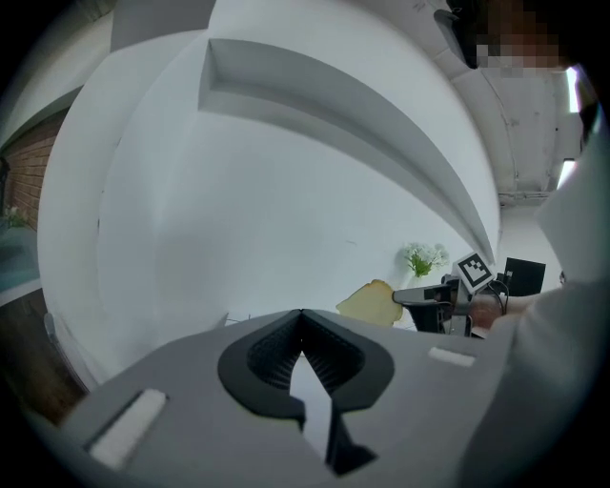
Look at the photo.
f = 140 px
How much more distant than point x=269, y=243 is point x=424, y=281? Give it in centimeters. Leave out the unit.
27.2
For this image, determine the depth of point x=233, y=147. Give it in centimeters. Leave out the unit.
32.5
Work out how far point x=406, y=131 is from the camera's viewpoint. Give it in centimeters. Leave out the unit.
36.1
